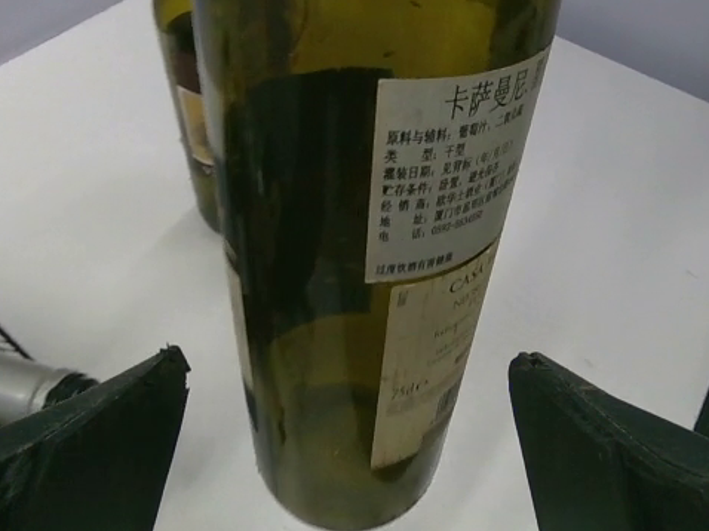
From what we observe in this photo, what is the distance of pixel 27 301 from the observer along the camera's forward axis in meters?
0.435

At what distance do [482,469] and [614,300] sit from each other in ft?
0.619

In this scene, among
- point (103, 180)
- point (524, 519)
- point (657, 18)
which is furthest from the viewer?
point (657, 18)

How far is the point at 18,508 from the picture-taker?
0.261ft

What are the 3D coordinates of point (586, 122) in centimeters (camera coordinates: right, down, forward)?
(24.0, -14.8, 59.8)

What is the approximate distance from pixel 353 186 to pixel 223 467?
0.311 m

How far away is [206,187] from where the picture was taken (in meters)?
0.437

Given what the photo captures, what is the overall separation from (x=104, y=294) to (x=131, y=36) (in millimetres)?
334

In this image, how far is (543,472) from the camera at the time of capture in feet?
0.392

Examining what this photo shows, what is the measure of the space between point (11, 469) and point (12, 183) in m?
0.499

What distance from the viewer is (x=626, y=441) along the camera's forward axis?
0.085 meters

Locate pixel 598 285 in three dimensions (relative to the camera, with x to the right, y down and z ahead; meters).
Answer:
(0.203, 0.017, 0.474)

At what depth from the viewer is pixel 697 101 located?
0.633 metres

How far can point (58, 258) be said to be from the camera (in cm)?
46.0

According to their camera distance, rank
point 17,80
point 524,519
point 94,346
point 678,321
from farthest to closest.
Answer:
1. point 17,80
2. point 678,321
3. point 94,346
4. point 524,519

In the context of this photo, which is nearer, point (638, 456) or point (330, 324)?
point (638, 456)

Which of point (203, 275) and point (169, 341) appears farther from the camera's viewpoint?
point (203, 275)

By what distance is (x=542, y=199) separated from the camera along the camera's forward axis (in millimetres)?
529

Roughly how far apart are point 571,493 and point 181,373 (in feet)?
0.325

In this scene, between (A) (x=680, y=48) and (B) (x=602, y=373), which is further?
(A) (x=680, y=48)

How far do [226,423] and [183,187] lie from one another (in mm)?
222

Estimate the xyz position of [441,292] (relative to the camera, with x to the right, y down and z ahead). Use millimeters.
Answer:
(20, 6, 130)

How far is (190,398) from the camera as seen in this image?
39.8cm
